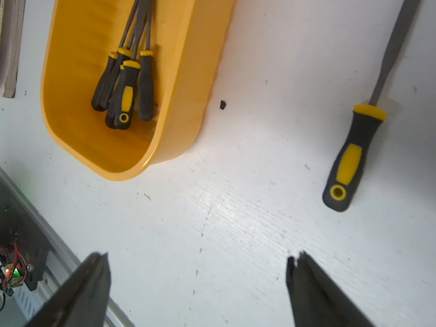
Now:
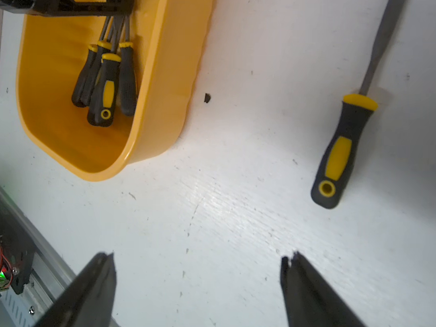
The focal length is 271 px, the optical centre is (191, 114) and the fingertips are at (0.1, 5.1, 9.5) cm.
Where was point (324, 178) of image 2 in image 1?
[335, 183]
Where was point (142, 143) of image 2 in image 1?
[163, 147]
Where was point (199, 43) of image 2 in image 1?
[217, 53]
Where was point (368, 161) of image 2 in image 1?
[377, 166]
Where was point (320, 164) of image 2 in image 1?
[332, 169]
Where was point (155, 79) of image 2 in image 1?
[177, 87]
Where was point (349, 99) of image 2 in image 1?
[359, 109]
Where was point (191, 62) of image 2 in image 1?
[209, 70]
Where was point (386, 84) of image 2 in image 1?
[395, 95]
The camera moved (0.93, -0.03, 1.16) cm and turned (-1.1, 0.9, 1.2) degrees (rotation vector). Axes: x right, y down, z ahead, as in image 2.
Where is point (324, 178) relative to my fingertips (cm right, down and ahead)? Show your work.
Match in image 1: (335, 183)
Lens distortion: small
With the camera's turn undone = (335, 183) rotated by (1.1, -0.9, -1.2) degrees = (330, 174)
Shift in x = 330 - 324 = 6 px, too small to triangulate
Depth ≈ 14.8 cm
Right of the camera ≈ 7.3 cm
Down from the camera ≈ 3.3 cm
From the fingertips = (right, down, depth) - fingertips = (7.3, 3.3, 14.8) - (0.1, 5.1, 9.5) = (7.2, -1.8, 5.3) cm
Between the fingers? no
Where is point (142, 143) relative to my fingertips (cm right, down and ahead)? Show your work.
Match in image 1: (163, 147)
Lens distortion: small
With the camera's turn undone = (163, 147) rotated by (1.1, -0.9, -1.2) degrees = (159, 142)
Shift in x = 159 - 142 = 17 px
Pixels from centre = 159 - 191 = -32 px
Depth = (focal length · move right - pixels from centre · move ahead) / shift = (271 · 0.93 - (-32) · 1.16) / 17 = (252.03 - (-37.12)) / 17 = 289.15 / 17 = 17.0 cm
Right of the camera = (x - centre x) · depth / focal length = (142 - 191) · 17.0 / 271 = -3.1 cm
Down from the camera = (y - centre y) · depth / focal length = (143 - 114) · 17.0 / 271 = 1.8 cm
From the fingertips = (right, down, depth) - fingertips = (-3.1, 1.8, 17.0) - (0.1, 5.1, 9.5) = (-3.2, -3.3, 7.5) cm
Between the fingers? no
